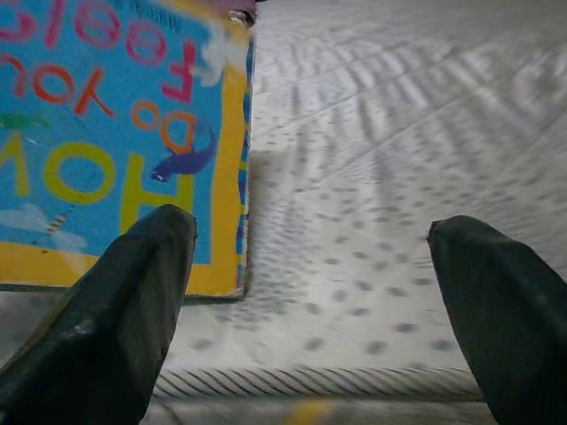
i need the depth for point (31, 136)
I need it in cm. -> About 16.2 cm.
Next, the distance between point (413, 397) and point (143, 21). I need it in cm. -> About 23.2 cm.
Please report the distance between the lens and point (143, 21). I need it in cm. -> About 20.6 cm.
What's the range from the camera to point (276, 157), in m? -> About 0.299 m.
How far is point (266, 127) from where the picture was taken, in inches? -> About 13.7 in.
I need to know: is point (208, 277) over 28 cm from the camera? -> Nope.
